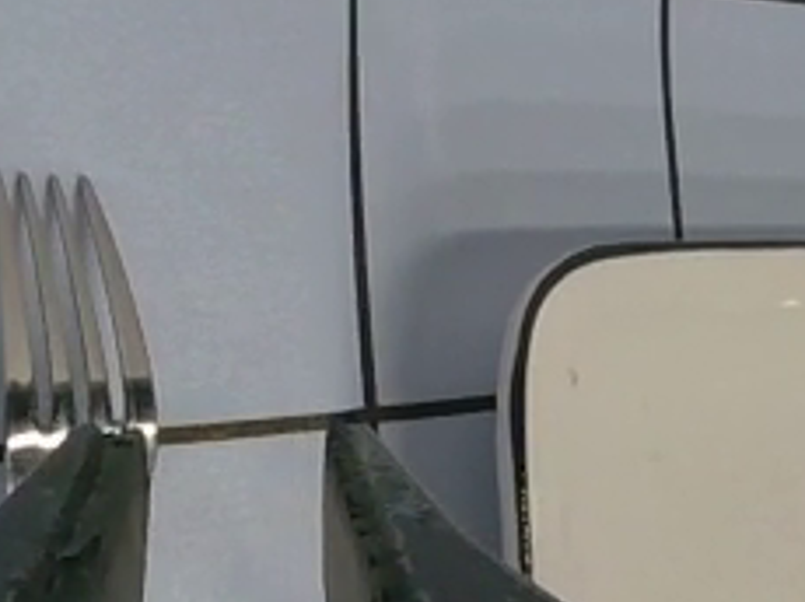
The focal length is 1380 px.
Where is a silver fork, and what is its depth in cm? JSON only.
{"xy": [61, 278], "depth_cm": 20.6}
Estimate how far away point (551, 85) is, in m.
0.263
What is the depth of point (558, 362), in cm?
23.3
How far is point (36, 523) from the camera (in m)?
0.111
